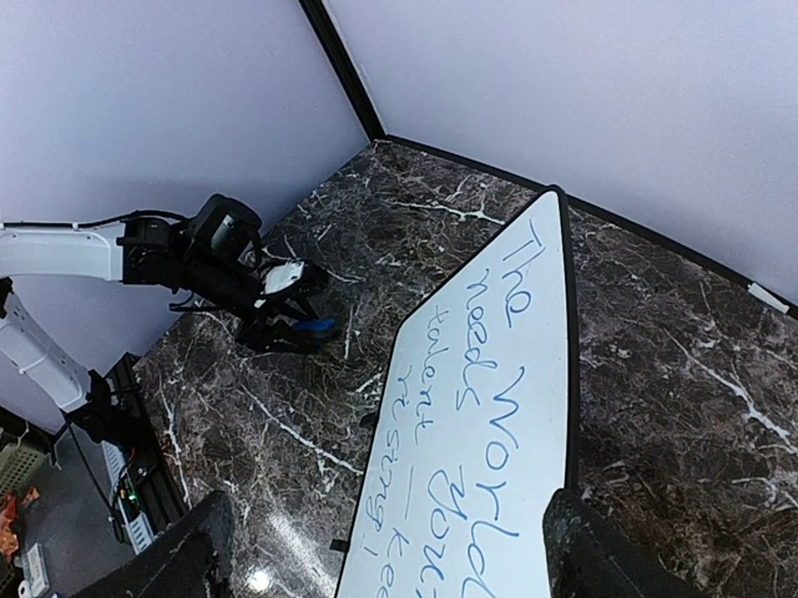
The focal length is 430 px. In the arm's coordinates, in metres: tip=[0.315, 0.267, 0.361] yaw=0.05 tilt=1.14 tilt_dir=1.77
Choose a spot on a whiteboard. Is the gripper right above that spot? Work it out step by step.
Whiteboard: at (469, 457)
Going straight down, the gripper lands at: (480, 553)
Error right in the picture ≈ -0.006 m
Error up in the picture ≈ 0.068 m
Picture right, in the arm's axes = (cos(yaw), sin(yaw)) = (cos(0.05), sin(0.05)) = (0.999, 0.050)
Picture up, in the arm's axes = (-sin(yaw), cos(yaw)) = (-0.050, 0.999)
Move = error right × picture right + error up × picture up = -0.006 × (0.999, 0.050) + 0.068 × (-0.050, 0.999) = (-0.009, 0.068) m
New position = tip + move = (0.315, 0.267) + (-0.009, 0.068) = (0.306, 0.335) m
Distance to move = √((-0.009)² + 0.068²) = 0.069 m
Lined up (within 0.02 m)? 0.069 ≥ 0.02, so no
